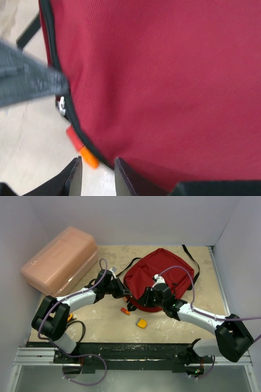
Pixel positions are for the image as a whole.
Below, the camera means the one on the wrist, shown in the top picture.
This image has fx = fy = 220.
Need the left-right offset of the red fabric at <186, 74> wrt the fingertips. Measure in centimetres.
That's 6.6 centimetres to the right.

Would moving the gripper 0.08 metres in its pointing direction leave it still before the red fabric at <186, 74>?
no

